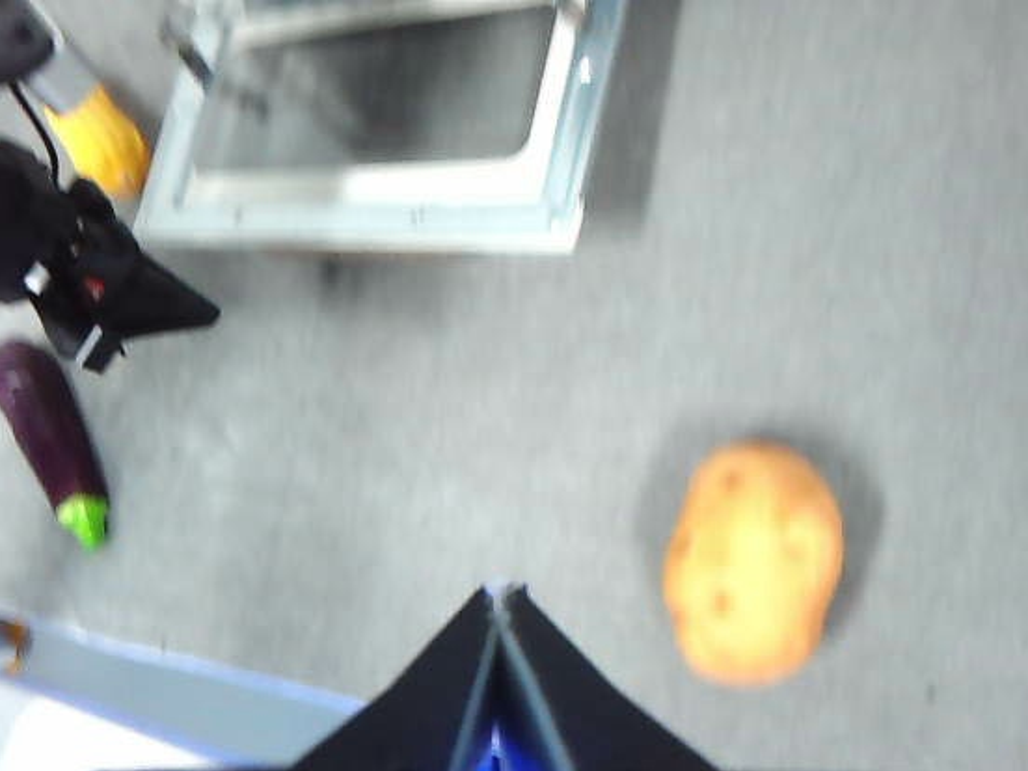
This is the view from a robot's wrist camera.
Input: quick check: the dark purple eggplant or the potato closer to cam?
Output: potato
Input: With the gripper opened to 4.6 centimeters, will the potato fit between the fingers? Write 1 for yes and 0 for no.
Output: 0
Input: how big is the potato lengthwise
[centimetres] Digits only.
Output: 9.6
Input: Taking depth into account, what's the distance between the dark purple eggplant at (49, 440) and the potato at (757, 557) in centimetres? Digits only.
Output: 44.8
